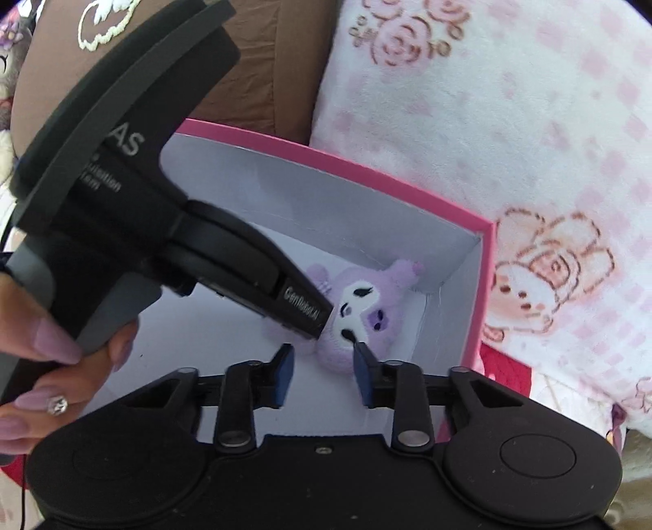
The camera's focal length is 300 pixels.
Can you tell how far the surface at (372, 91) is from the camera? 152 mm
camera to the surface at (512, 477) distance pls 40 mm
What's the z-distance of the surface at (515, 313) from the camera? 199 mm
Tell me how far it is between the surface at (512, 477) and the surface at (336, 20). 261 mm
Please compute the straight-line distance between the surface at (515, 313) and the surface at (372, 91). 186 mm
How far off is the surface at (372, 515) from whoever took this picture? 38 mm
